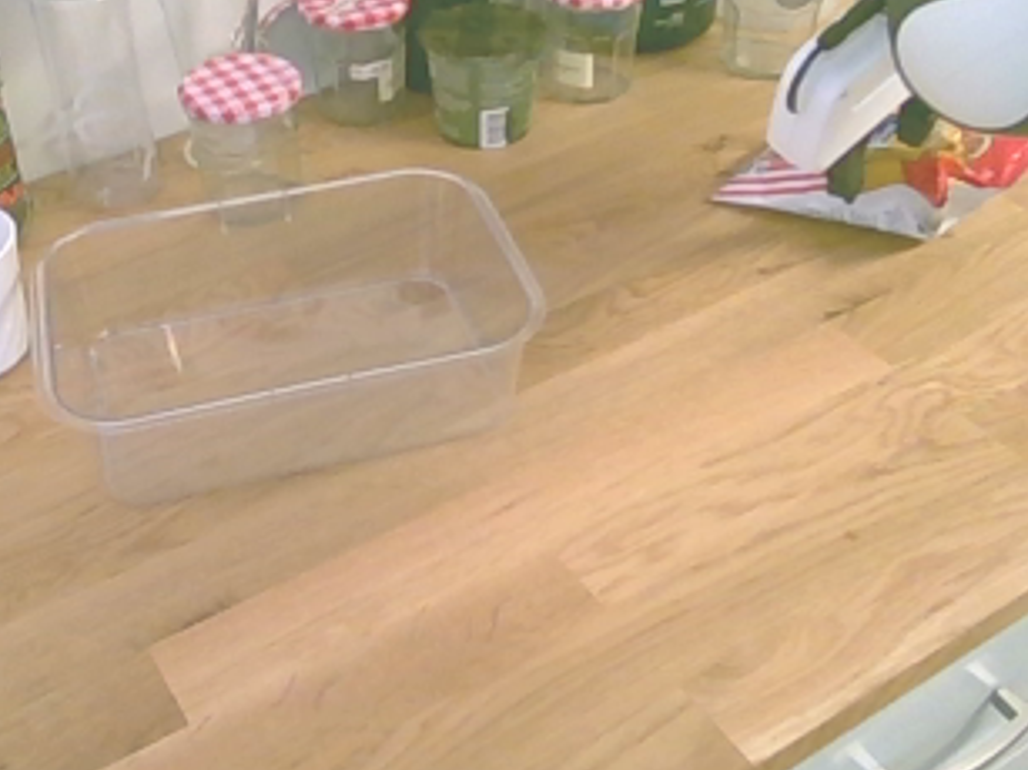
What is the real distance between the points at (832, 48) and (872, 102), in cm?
6.2
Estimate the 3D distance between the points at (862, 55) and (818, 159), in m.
0.062
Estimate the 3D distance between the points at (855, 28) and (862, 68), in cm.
2.1
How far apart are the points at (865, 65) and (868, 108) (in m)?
0.043
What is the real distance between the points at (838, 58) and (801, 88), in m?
0.025
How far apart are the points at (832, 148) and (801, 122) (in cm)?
3.0
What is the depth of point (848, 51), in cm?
68.0
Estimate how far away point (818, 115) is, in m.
0.686
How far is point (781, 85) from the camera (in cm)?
69.7
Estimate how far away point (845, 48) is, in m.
0.678
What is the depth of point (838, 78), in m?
0.674
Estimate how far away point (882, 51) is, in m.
0.678
